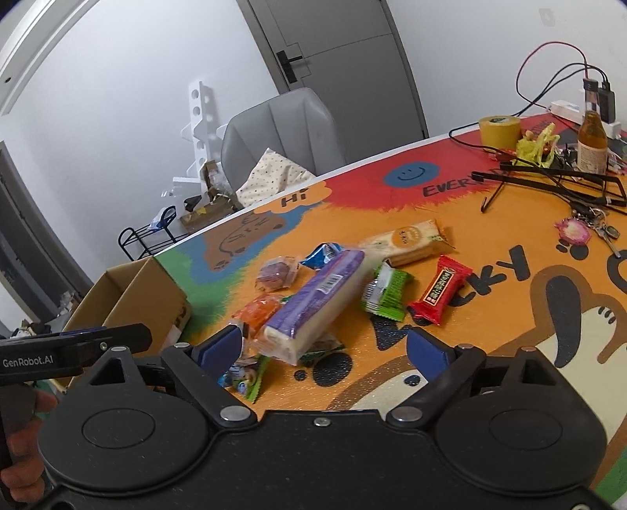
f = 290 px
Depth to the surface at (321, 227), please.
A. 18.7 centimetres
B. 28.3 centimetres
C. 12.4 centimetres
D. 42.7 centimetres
D.
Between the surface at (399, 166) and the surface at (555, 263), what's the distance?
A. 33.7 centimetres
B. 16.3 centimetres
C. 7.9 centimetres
A.
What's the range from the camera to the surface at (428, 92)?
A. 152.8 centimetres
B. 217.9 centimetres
A.
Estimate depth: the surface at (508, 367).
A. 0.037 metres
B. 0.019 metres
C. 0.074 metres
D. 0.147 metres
C.
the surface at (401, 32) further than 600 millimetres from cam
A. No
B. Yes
B.
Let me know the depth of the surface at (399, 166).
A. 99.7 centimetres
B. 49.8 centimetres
B.
